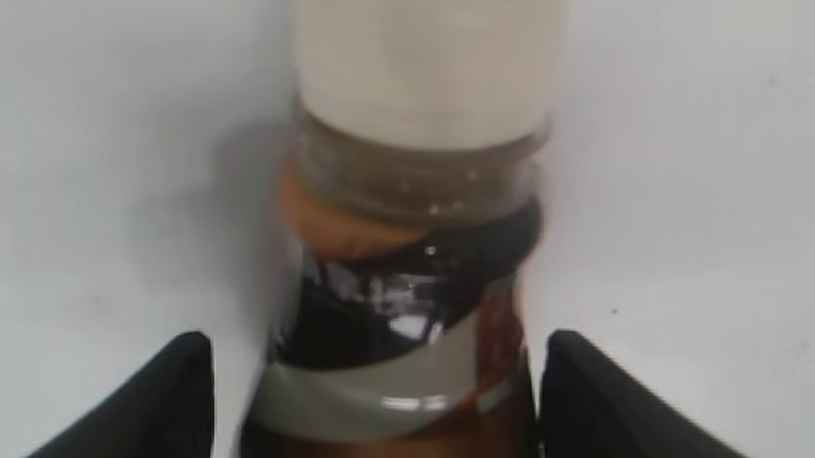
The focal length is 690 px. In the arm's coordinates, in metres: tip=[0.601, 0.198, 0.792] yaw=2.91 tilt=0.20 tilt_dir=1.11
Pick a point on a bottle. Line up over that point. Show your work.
Bottle: at (399, 309)
Where the gripper would land: (377, 382)
Gap right in the image ~ 0.003 m
Gap up in the image ~ 0.036 m
Image right, in the arm's axes = (cos(yaw), sin(yaw)) = (cos(2.91), sin(2.91)) = (-0.973, 0.230)
Image up, in the arm's axes = (-sin(yaw), cos(yaw)) = (-0.230, -0.973)
Move = gap right * image right + gap up * image up = 0.003 * (-0.973, 0.230) + 0.036 * (-0.230, -0.973) = (-0.011, -0.034) m
Goal = tip + move = (0.601, 0.198) + (-0.011, -0.034) = (0.590, 0.164) m
Distance to move = sqrt((-0.011)**2 + (-0.034)**2) = 0.036 m
Lined up to begin with (within 0.02 m)? 0.036 >= 0.02, so no
